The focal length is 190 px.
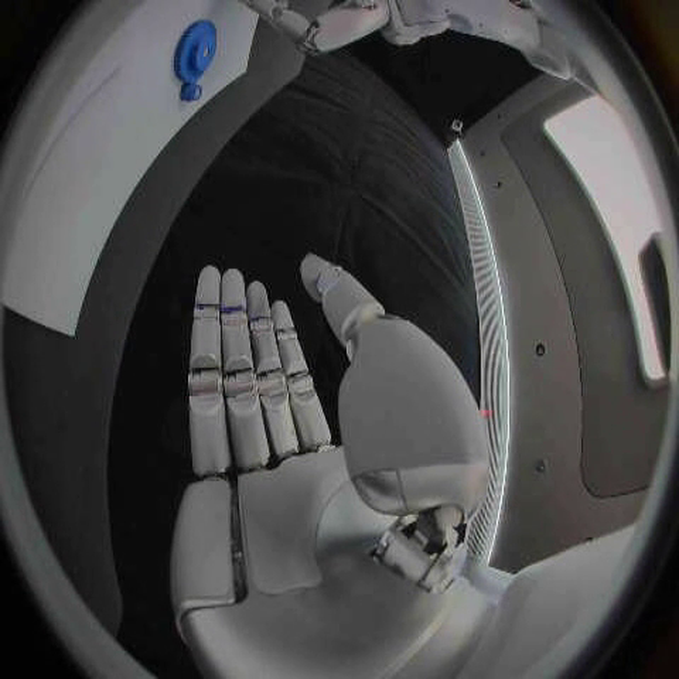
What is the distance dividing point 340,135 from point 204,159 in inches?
43.22

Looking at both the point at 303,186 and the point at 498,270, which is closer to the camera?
the point at 303,186

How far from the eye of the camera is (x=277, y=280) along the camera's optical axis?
63.0 cm

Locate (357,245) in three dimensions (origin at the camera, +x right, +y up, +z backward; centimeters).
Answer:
(11.0, 35.4, -85.4)

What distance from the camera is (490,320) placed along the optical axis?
4.483 ft

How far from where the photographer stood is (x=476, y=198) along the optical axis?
167.8 cm

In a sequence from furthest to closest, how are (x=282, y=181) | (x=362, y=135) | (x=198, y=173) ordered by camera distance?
1. (x=362, y=135)
2. (x=282, y=181)
3. (x=198, y=173)

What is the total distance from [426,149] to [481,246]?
44.00 inches

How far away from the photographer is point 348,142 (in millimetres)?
958

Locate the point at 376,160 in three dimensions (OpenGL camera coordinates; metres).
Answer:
(0.295, 0.981, -1.067)

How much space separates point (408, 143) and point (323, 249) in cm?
159.8

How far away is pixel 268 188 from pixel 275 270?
313 mm

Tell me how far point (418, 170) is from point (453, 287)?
0.924 metres

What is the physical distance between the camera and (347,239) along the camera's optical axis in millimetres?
830

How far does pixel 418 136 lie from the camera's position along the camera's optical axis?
5.318 ft

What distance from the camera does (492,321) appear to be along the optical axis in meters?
1.353

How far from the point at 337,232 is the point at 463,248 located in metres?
1.529

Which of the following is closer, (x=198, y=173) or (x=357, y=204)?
(x=198, y=173)

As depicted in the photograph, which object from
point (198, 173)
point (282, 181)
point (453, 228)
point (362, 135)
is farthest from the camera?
point (453, 228)

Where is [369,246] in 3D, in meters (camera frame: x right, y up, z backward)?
(0.180, 0.367, -0.895)

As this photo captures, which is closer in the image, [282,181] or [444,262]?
[282,181]

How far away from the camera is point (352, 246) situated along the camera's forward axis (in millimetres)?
839

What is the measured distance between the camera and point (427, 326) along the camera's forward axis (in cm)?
102.8
